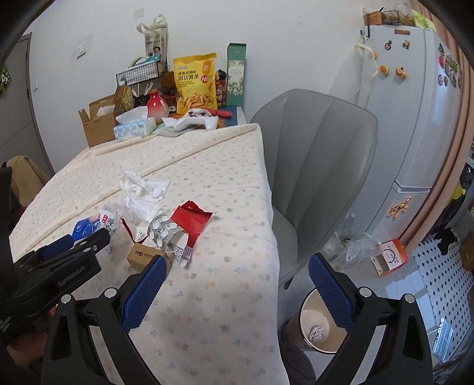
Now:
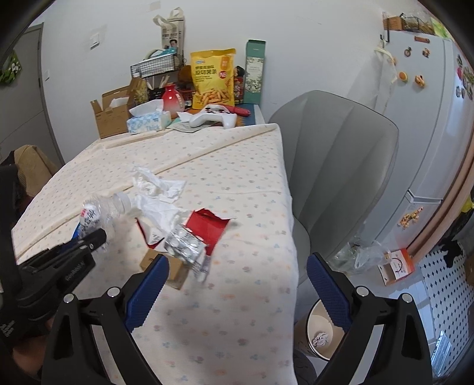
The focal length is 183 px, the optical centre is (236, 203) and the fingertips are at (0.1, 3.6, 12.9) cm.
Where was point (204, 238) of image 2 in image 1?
[186, 232]
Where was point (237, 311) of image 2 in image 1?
[219, 299]
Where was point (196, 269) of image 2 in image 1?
[179, 261]
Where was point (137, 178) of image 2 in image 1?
[124, 181]
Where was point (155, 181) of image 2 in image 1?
[141, 183]
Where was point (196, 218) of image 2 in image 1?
[179, 214]
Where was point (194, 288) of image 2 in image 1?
[178, 278]
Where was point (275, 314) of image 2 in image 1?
[256, 300]
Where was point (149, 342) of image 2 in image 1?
[138, 332]
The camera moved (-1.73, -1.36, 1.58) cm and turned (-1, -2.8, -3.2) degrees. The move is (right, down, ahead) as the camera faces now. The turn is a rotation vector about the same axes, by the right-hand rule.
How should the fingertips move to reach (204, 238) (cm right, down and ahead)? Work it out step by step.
In image 1: (186, 232)
Lens distortion: small
With the camera's turn undone = (186, 232) rotated by (1, 2.8, 3.2) degrees = (194, 226)
Shift in y = 226 - 238 = -12 px
Pixels from centre = 226 - 203 = 23 px
Depth = (focal length * move down - pixels from centre * move ahead) / shift = (183 * (-1.36) - 23 * 1.58) / (-12) = (-248.88 - 36.34) / (-12) = -285.22 / (-12) = 23.8 cm
Right of the camera ~ -4.4 cm
Down from the camera ~ 4.7 cm
Offset = (right, down, depth) - fingertips = (-4.4, 4.7, 23.8) - (0.1, 3.6, 12.9) = (-4.5, 1.1, 10.9) cm
Between the fingers? no
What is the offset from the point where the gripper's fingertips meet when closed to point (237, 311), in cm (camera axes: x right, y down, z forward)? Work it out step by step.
In image 1: (219, 299)
Lens distortion: too large to triangulate
Estimated depth ~ 17.2 cm
Right of the camera ~ 0.1 cm
Down from the camera ~ 11.8 cm
Offset = (right, down, depth) - fingertips = (0.1, 11.8, 17.2) - (0.1, 3.6, 12.9) = (0.0, 8.2, 4.3) cm
Between the fingers? no
